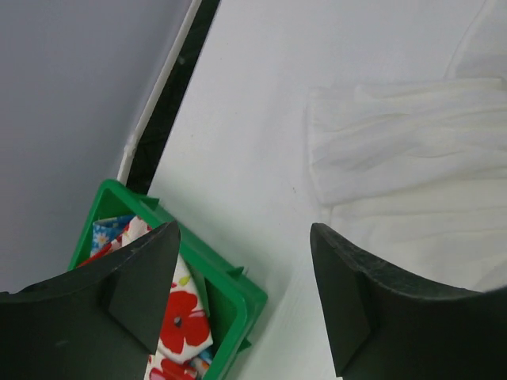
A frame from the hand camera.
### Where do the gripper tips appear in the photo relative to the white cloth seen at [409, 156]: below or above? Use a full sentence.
In the photo, the gripper tips are below the white cloth seen at [409, 156].

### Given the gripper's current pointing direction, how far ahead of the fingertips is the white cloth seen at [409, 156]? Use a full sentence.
For the fingertips to be even with the white cloth seen at [409, 156], the arm must advance 10.3 cm.

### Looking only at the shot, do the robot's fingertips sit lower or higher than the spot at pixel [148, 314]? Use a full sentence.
The robot's fingertips are higher in the shot.

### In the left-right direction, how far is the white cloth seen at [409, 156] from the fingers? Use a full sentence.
The side offset from the fingertips to the white cloth seen at [409, 156] works out to 13.3 cm right.

